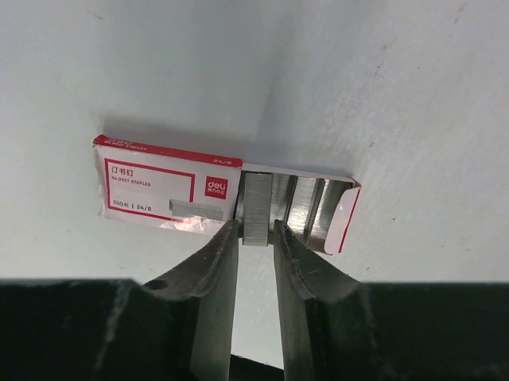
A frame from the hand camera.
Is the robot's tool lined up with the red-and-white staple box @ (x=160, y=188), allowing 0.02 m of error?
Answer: No.
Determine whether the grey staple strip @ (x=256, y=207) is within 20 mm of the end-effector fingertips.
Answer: Yes.
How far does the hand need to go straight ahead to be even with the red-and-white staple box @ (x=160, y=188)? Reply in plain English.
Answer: The forward offset of the red-and-white staple box @ (x=160, y=188) from the gripper's fingertips along the gripper's pointing direction is 1.2 cm.
